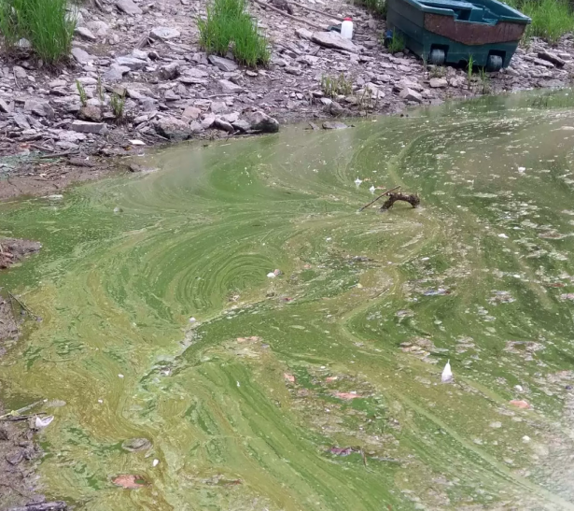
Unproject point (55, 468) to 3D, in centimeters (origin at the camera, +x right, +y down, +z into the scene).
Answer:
(-46, 43, 145)

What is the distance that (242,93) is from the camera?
4851 millimetres

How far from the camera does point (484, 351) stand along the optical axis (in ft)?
6.17

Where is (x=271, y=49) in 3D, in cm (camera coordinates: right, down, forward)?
(-12, -158, 555)

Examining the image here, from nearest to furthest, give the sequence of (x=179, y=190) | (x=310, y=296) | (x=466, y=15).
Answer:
(x=310, y=296), (x=179, y=190), (x=466, y=15)

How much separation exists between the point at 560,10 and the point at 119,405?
24.8 ft

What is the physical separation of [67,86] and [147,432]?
3281 millimetres

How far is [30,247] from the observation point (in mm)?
2553

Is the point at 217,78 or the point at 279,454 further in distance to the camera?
the point at 217,78

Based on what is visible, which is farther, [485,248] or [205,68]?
[205,68]

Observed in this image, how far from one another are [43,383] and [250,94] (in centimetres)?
343

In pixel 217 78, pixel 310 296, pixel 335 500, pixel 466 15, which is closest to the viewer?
pixel 335 500

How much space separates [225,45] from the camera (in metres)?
5.14

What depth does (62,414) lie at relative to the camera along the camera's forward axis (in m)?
1.63

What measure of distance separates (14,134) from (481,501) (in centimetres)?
323

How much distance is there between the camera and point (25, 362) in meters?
1.82

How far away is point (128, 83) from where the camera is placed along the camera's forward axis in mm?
4544

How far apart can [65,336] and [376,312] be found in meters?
0.88

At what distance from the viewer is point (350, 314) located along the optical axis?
2098 mm

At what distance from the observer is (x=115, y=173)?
3.50 m

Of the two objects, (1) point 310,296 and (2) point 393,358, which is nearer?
(2) point 393,358

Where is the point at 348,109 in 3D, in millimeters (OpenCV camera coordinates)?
(420, -995, 4953)

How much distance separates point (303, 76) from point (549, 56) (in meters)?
2.98
